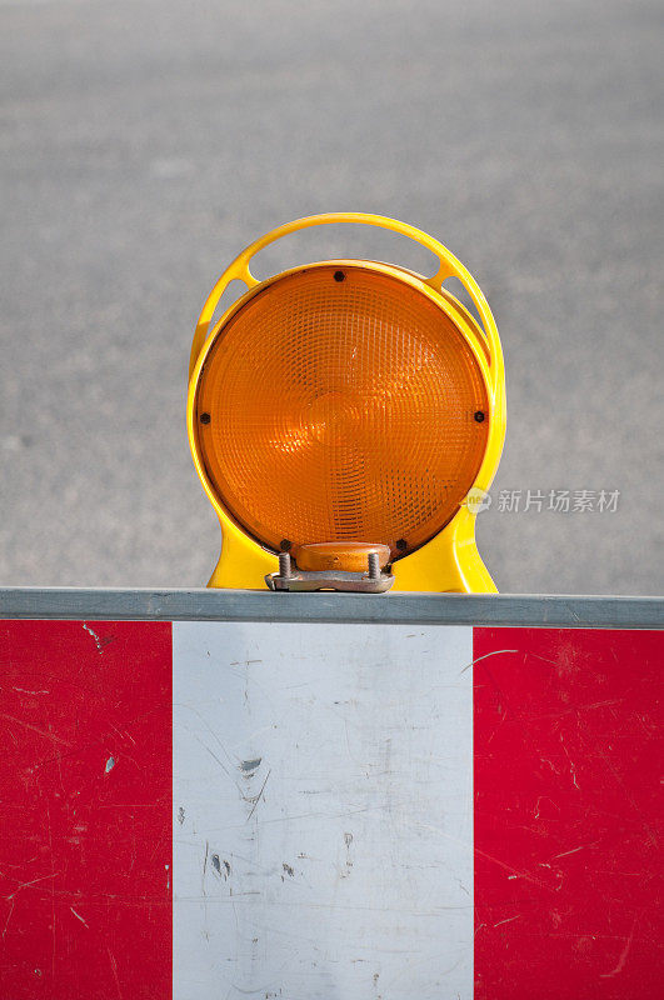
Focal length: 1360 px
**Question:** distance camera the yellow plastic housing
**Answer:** 0.871 m

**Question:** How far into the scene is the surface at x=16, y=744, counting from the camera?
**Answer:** 0.792 m

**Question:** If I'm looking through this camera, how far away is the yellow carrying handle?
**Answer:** 0.928 m

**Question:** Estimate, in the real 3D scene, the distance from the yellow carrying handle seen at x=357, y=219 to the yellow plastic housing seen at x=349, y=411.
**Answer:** 0.146 m

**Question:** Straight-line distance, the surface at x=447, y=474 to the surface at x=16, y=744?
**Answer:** 0.312 m

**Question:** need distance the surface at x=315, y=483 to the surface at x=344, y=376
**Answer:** 0.071 m

